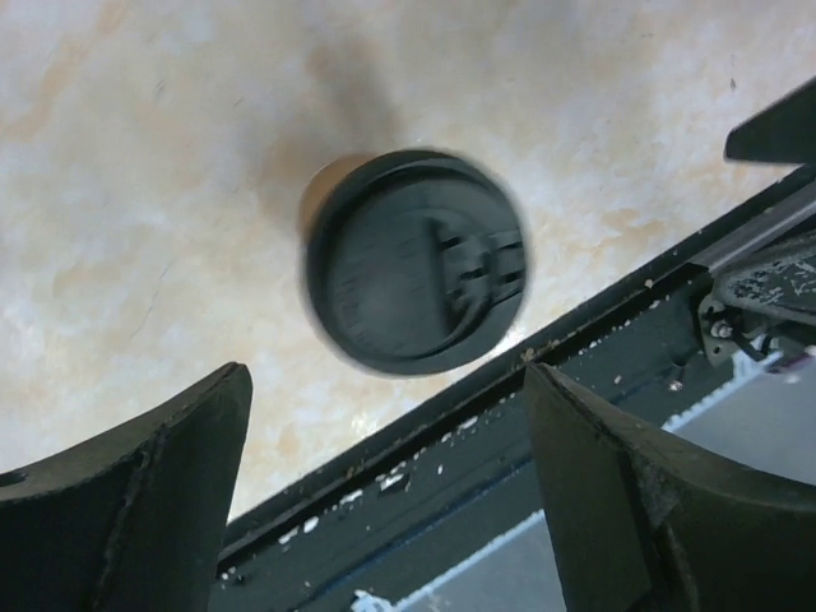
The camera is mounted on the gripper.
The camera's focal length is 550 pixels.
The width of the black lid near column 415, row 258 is 83 millimetres.
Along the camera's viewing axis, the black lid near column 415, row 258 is 198 millimetres out.
